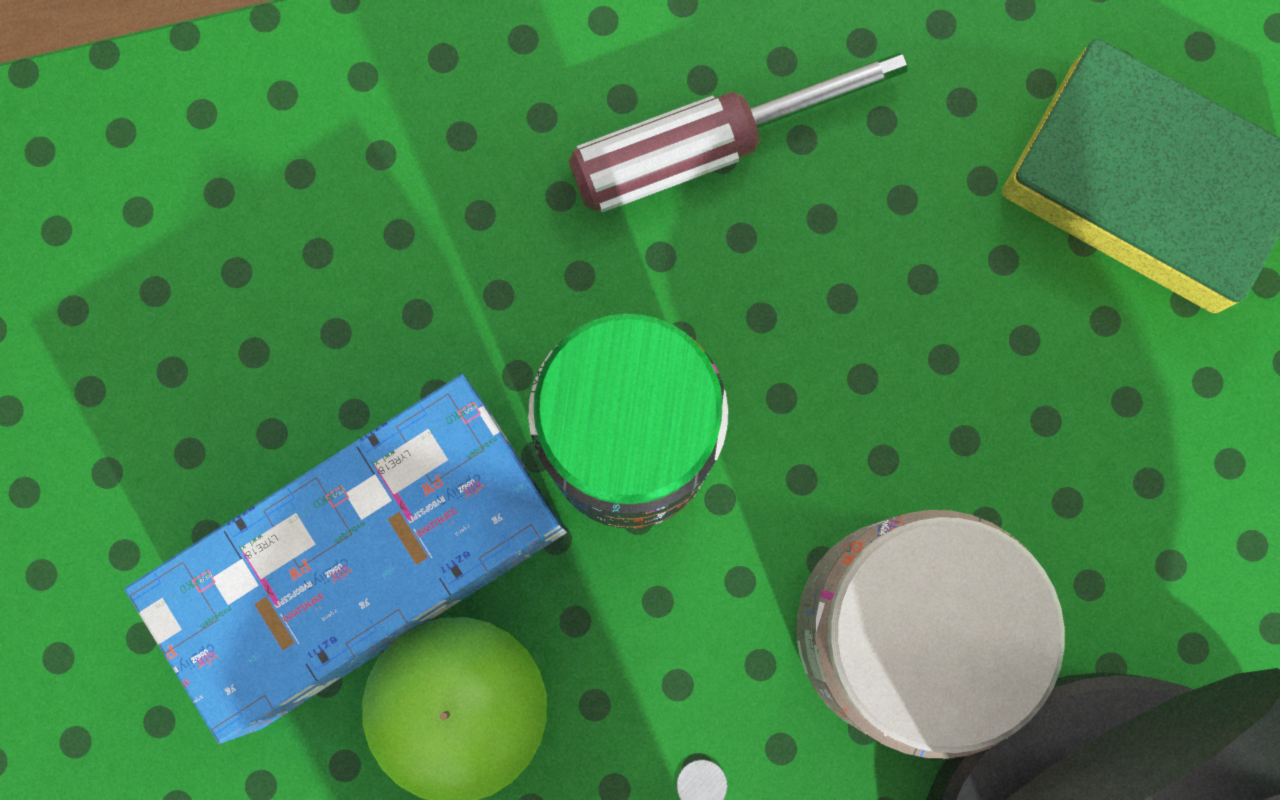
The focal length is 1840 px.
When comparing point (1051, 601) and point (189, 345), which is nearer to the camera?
point (1051, 601)

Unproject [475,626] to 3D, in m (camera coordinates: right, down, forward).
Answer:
(-0.058, 0.079, 0.643)

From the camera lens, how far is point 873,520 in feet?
2.26

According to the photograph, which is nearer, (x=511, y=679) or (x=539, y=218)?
(x=511, y=679)

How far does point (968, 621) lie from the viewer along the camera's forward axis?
0.59 metres

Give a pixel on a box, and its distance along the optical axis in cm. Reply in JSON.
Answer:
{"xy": [344, 561], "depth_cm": 61.5}

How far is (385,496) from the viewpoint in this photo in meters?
0.62

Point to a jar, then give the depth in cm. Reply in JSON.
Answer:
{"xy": [931, 633], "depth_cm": 58.8}

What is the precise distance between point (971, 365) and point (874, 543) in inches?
5.08

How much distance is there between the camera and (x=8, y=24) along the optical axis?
4.807 ft

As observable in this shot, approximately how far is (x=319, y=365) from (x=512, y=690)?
151 mm

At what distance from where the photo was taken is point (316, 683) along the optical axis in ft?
2.04

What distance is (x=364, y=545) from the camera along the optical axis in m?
0.61

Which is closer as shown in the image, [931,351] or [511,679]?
[511,679]

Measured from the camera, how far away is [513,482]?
0.62 metres

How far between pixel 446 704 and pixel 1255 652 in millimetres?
301

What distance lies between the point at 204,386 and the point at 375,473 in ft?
0.37

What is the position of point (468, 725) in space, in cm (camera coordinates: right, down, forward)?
(-5.8, 11.0, 62.2)

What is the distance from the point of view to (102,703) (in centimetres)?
68.2
